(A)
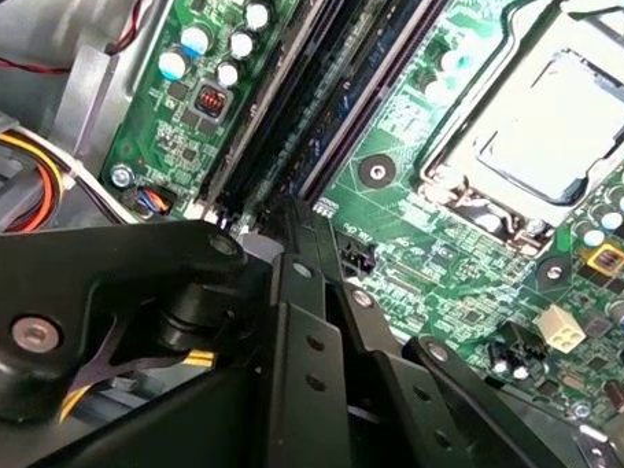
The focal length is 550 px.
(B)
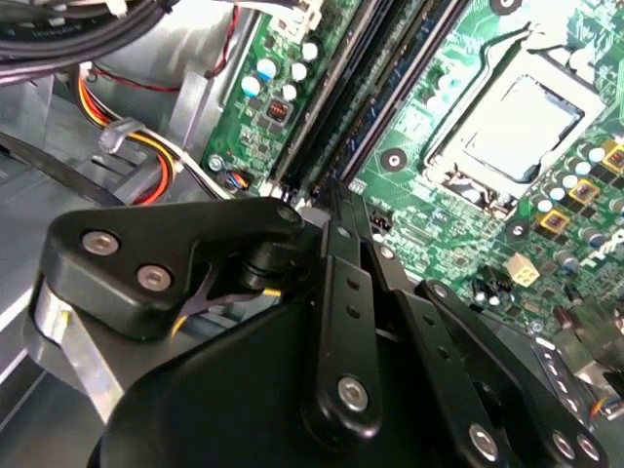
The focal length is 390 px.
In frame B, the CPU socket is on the right.
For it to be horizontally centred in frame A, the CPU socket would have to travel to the left.
